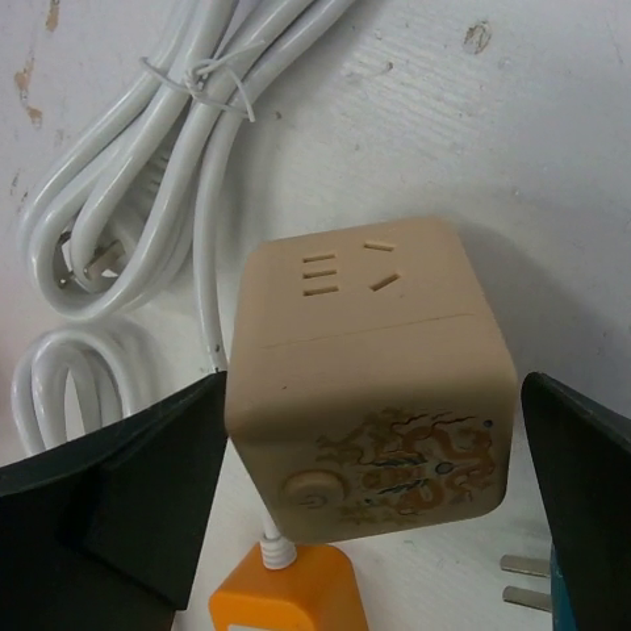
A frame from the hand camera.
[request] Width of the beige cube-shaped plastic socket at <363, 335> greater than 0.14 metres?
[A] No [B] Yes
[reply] A
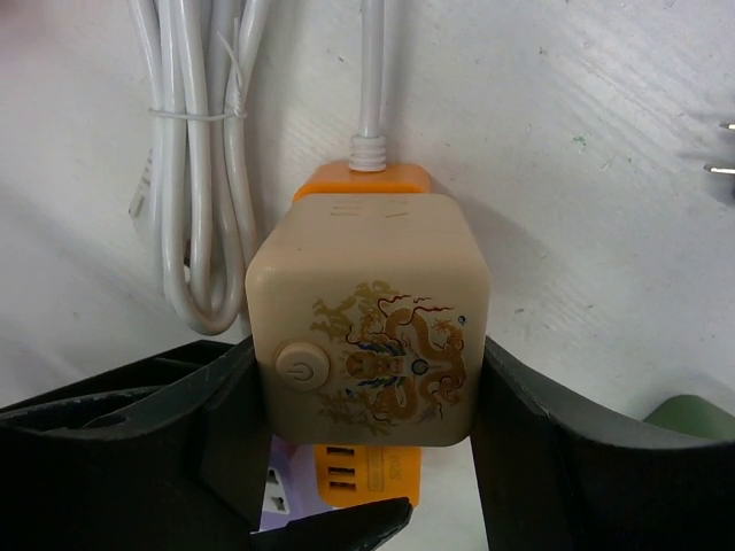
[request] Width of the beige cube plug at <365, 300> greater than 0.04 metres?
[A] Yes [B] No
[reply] A
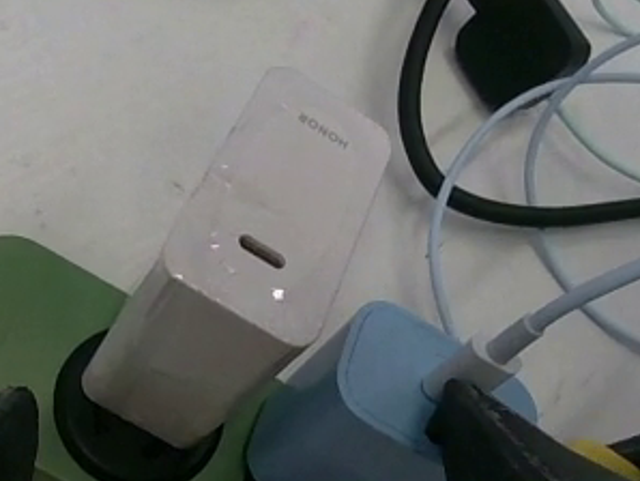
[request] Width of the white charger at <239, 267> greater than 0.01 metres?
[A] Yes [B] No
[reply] A
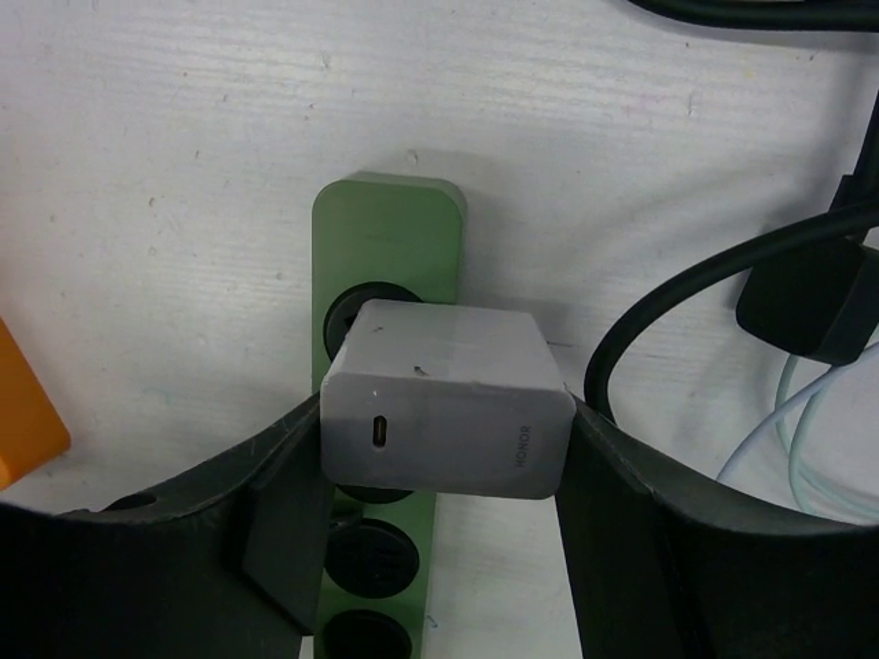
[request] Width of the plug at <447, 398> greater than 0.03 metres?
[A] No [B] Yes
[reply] B
